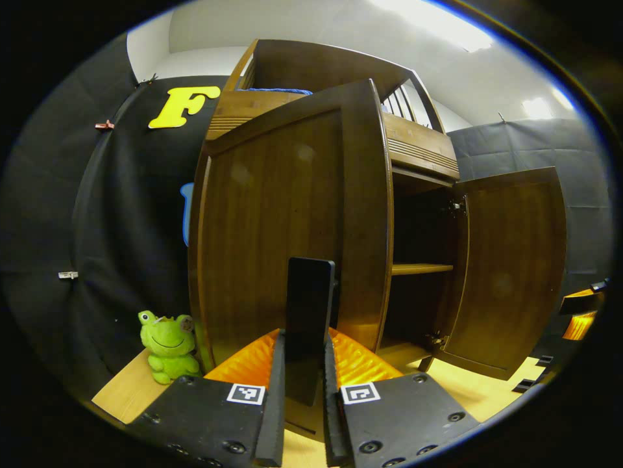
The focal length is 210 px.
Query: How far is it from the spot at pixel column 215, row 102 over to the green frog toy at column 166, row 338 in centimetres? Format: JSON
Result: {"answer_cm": 107.8}
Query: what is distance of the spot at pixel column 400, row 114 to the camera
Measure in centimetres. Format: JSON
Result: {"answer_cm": 70.1}
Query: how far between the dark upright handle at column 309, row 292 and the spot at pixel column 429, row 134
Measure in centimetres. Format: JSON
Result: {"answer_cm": 53.7}
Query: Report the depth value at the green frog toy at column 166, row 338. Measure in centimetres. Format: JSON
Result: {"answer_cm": 32.7}
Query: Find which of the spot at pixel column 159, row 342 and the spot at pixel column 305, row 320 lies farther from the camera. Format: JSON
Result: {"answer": "spot at pixel column 159, row 342"}
